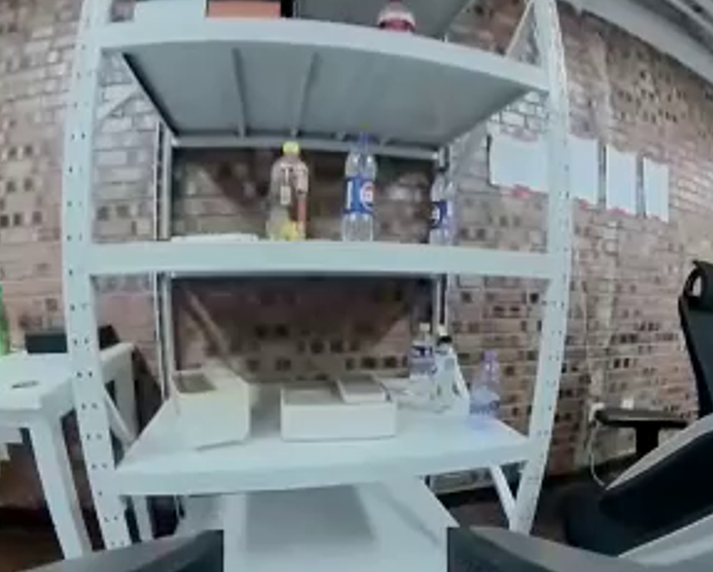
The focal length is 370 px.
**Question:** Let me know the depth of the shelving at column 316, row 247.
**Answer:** Close to 63.5 cm.

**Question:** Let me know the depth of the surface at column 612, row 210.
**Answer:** Close to 159.5 cm.

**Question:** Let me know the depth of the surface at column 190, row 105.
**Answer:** Close to 93.3 cm.

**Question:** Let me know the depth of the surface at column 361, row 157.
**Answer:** Close to 76.0 cm.

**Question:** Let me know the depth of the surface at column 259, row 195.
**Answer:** Close to 123.1 cm.

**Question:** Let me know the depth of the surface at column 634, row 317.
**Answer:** Close to 164.5 cm.

